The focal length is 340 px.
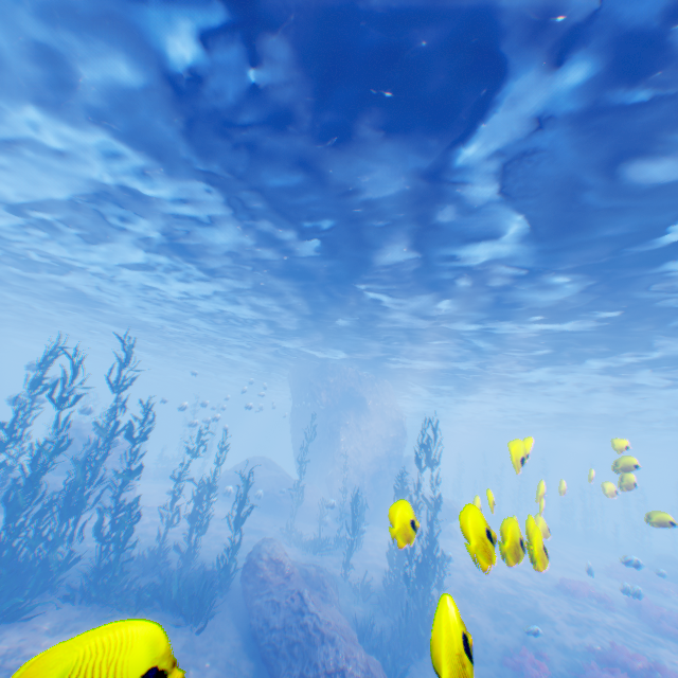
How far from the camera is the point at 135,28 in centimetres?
663

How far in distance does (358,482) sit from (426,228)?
22263mm

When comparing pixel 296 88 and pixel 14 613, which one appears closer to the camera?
pixel 296 88

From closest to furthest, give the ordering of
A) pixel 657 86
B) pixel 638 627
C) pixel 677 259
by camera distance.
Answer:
1. pixel 657 86
2. pixel 677 259
3. pixel 638 627

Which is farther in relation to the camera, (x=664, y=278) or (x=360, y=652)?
(x=664, y=278)

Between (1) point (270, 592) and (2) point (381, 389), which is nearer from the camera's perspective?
(1) point (270, 592)

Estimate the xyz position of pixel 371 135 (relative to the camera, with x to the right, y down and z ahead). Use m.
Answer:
(0.77, -4.84, 8.05)

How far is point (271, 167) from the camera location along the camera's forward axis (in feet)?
31.3

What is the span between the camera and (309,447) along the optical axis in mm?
32938

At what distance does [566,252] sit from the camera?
11008 millimetres

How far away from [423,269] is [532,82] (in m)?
7.26

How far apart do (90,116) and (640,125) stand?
42.0 feet

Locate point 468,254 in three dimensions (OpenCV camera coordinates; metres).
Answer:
(4.58, -2.97, 11.95)

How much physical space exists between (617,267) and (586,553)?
3206 centimetres

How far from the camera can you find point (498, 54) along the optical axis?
6094mm

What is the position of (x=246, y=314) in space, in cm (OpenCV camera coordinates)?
(-596, -160, 2178)

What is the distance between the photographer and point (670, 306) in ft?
43.0

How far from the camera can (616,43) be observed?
5684mm

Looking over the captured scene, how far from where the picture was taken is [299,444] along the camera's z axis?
34.0 metres

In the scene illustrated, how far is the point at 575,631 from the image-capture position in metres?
14.3

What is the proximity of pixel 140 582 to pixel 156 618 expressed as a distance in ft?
8.33

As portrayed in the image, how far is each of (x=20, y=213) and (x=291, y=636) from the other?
18.7 m

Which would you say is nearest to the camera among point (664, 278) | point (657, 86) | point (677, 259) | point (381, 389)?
point (657, 86)
